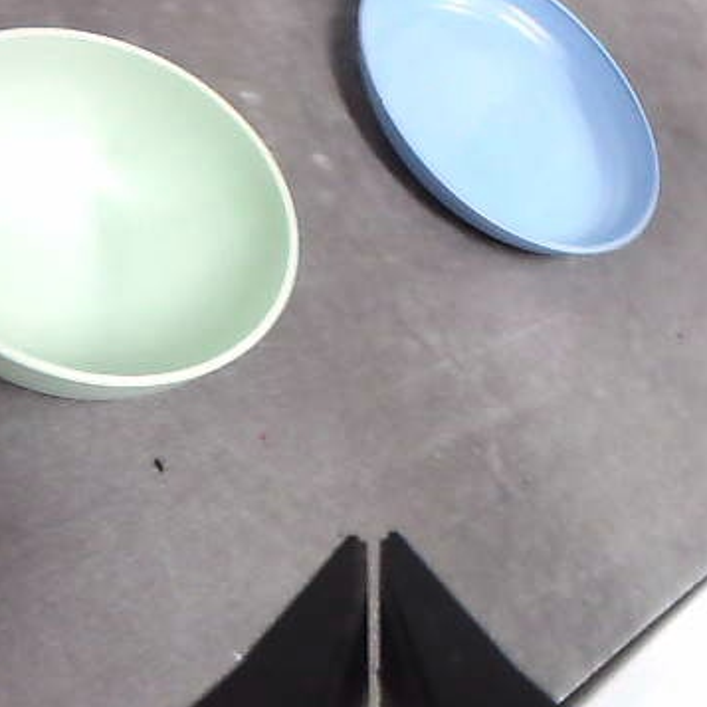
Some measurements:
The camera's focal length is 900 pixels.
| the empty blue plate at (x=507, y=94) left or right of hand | right |
